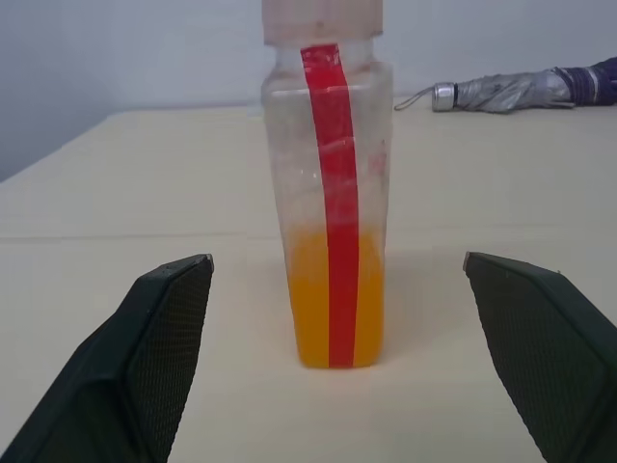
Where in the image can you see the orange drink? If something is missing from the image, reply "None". (x=333, y=298)
